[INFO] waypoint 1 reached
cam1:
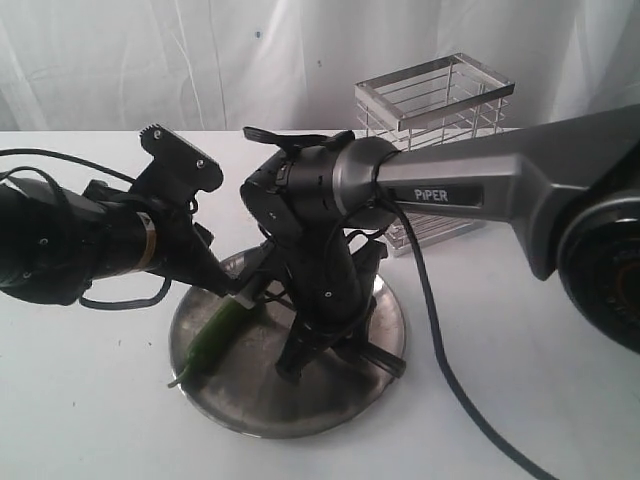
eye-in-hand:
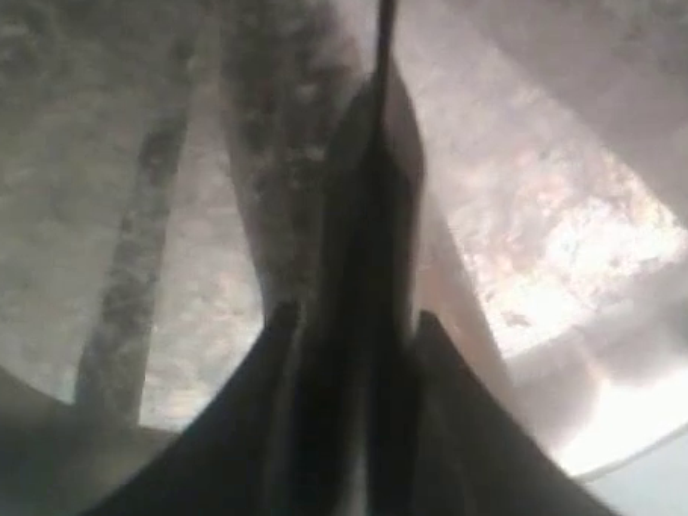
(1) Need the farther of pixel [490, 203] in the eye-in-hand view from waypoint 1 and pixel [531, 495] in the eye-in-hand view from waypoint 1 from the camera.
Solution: pixel [490, 203] in the eye-in-hand view from waypoint 1
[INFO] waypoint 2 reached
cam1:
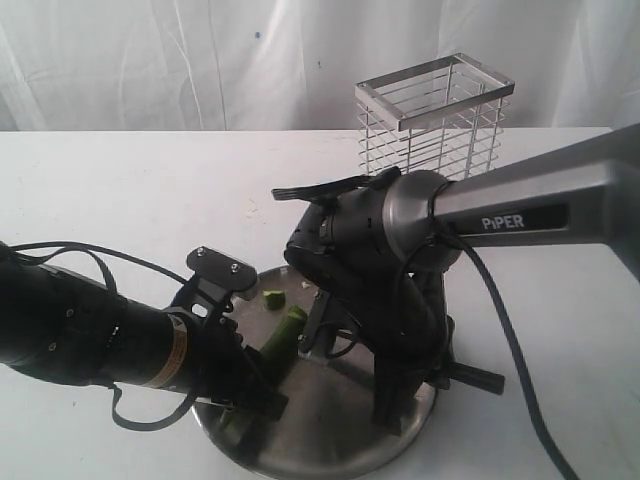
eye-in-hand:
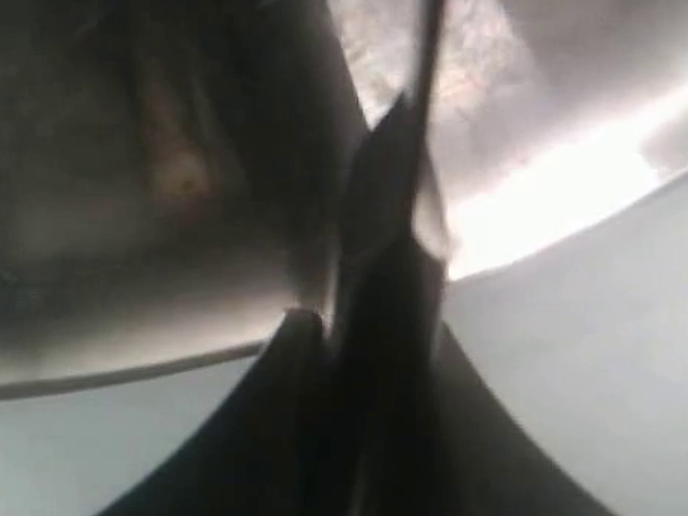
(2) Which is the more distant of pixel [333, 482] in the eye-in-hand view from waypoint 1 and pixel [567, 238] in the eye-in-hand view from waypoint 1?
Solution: pixel [567, 238] in the eye-in-hand view from waypoint 1
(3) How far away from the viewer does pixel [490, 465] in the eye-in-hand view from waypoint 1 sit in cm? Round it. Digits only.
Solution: 8
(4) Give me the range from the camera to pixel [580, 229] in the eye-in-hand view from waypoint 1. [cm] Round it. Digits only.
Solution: 14
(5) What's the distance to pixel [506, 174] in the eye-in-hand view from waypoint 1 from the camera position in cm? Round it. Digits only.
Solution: 13
